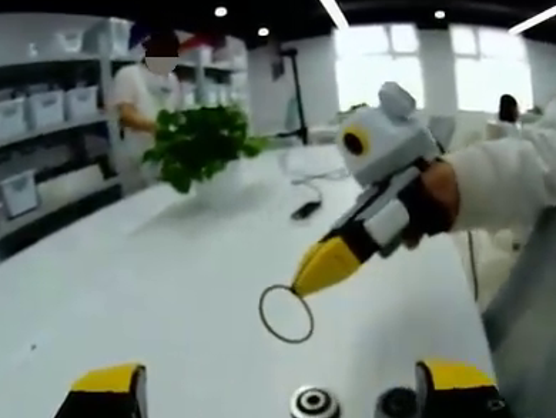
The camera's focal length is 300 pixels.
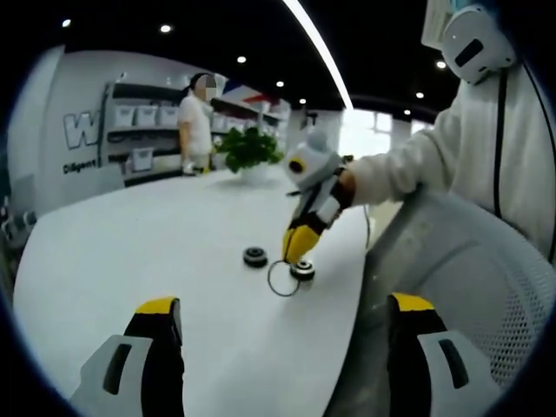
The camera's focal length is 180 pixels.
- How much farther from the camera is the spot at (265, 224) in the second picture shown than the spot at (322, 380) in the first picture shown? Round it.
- 23 cm.
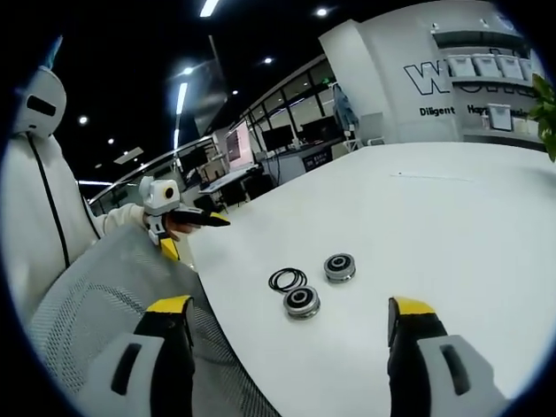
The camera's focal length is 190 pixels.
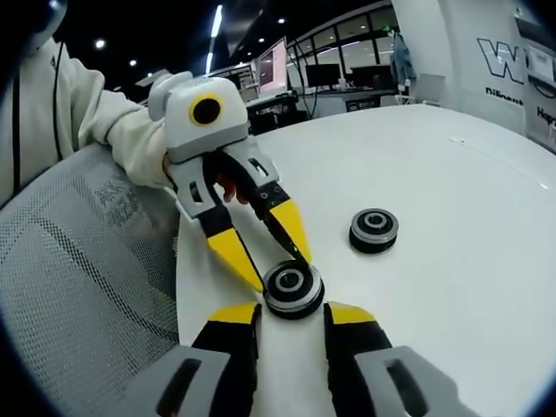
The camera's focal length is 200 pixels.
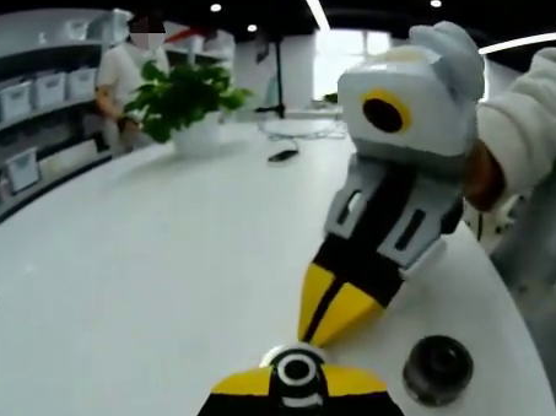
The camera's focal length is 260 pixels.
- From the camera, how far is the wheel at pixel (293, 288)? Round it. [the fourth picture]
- 12 cm.
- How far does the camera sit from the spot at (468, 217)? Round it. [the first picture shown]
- 25 cm.
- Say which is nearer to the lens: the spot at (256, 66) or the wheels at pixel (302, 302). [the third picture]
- The wheels at pixel (302, 302).
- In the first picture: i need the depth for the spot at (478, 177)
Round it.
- 24 cm.
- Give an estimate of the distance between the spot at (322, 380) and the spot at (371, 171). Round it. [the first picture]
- 20 cm.
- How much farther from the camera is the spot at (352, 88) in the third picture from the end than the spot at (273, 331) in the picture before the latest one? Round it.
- 192 cm.
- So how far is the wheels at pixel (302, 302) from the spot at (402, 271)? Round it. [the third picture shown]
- 13 cm.
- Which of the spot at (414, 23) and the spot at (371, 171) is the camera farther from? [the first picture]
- The spot at (414, 23).
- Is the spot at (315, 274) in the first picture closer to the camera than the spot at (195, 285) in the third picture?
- Yep.
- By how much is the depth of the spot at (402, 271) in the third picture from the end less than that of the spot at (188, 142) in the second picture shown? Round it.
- 102 cm.
